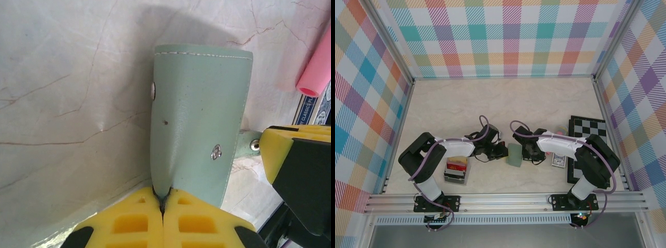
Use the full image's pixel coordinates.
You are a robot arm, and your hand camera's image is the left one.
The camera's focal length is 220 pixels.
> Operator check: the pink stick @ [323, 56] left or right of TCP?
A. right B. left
A
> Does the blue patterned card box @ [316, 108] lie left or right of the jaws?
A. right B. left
A
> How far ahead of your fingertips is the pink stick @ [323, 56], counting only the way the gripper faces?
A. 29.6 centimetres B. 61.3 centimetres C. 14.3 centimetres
C
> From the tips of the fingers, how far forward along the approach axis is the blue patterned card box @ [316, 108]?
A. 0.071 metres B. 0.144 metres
B
